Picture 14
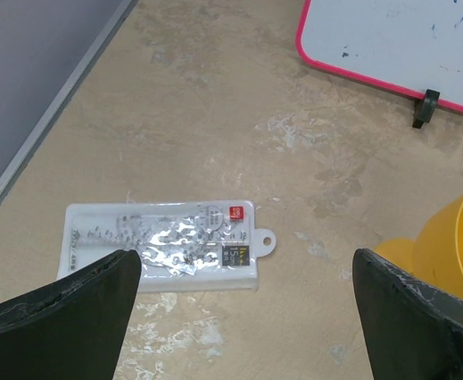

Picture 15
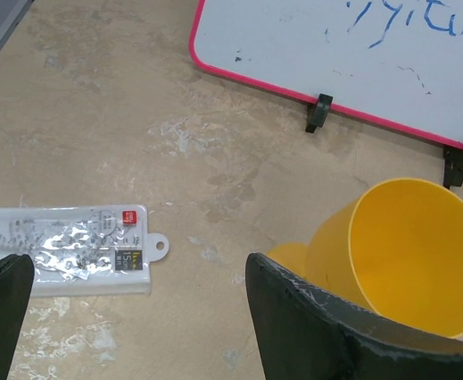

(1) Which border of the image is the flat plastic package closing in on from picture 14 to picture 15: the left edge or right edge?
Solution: Left edge.
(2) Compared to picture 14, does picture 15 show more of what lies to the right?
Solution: Yes.
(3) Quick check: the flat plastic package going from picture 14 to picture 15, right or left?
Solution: Left.
